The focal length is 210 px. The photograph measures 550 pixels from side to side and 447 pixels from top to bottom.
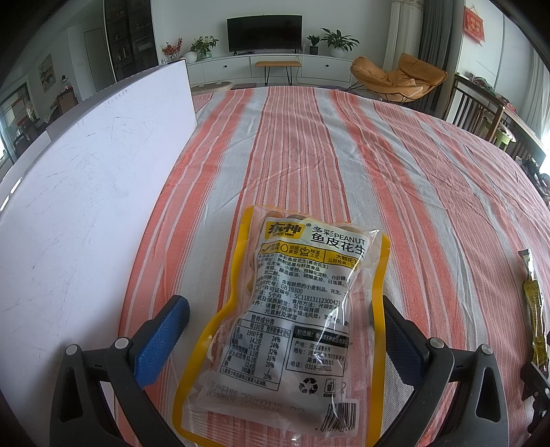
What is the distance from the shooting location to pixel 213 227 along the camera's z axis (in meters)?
0.143

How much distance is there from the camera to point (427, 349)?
0.058 m

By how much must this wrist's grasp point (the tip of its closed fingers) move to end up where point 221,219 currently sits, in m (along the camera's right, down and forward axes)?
(-0.039, -0.047, 0.017)

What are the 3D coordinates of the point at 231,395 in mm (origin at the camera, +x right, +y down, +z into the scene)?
(-17, 59, 61)

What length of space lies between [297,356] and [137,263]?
0.122 m

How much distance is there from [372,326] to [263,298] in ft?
0.202

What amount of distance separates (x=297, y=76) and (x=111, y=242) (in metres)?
2.626

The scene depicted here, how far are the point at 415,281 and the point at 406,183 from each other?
4.17 inches

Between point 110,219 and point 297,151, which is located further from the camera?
point 297,151

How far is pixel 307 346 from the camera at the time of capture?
0.237 ft

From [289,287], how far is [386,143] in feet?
0.759

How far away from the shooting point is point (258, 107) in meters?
0.275

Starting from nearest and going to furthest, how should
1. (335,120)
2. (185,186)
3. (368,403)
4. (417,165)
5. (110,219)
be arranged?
(368,403) → (110,219) → (185,186) → (417,165) → (335,120)

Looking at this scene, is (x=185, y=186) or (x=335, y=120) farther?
(x=335, y=120)

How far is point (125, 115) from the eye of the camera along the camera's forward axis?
0.322 ft

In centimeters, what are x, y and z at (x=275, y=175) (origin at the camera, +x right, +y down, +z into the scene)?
(-0.2, -5.2, 17.6)

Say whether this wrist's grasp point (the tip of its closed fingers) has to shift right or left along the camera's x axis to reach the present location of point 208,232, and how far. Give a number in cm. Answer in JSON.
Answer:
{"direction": "left", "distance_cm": 4.7}

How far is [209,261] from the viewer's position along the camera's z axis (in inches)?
5.05

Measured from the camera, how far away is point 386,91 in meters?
1.186

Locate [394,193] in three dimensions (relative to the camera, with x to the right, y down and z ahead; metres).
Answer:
(0.104, -0.038, 0.166)

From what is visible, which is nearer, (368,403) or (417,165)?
(368,403)

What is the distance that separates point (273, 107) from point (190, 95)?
4.93 inches

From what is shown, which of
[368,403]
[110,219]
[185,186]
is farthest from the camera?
[185,186]

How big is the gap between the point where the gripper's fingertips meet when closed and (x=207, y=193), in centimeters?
9.6

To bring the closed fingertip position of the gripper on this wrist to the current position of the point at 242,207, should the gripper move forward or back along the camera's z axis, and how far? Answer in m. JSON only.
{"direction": "forward", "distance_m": 0.023}

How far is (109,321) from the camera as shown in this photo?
90 millimetres

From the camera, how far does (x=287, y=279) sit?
0.092 m
